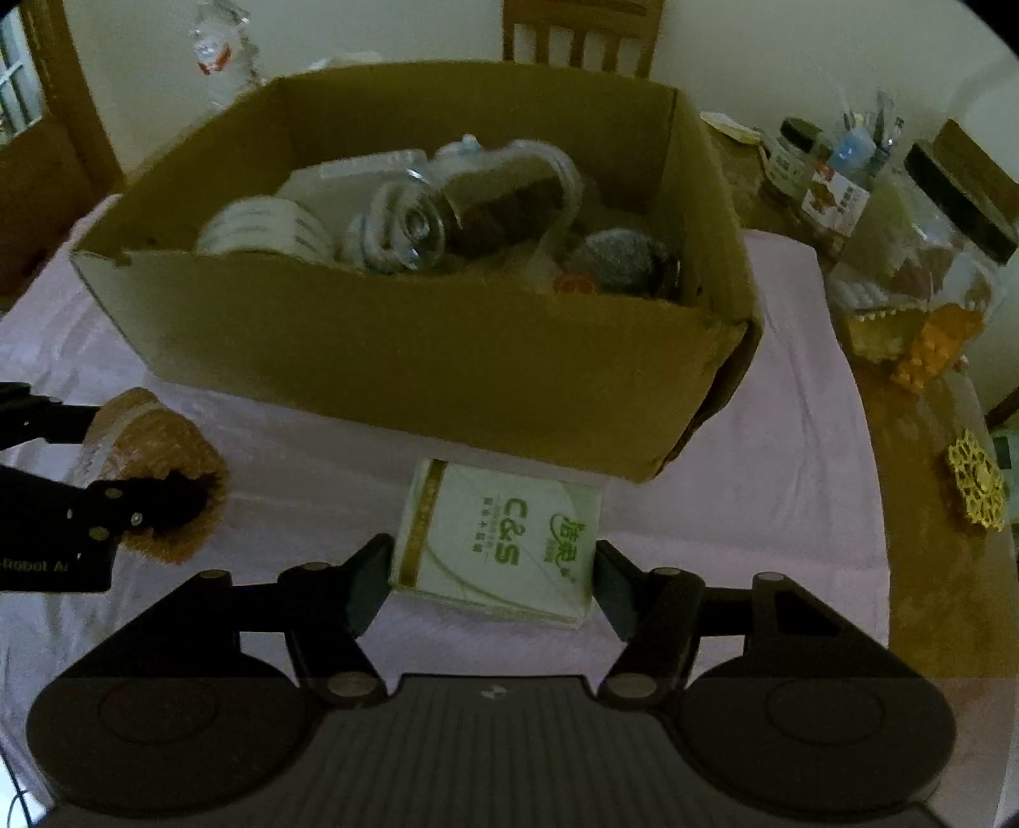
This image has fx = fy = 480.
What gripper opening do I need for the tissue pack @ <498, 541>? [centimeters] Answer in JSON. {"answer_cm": 5.3}
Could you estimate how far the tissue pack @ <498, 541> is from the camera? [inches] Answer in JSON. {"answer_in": 4.9}
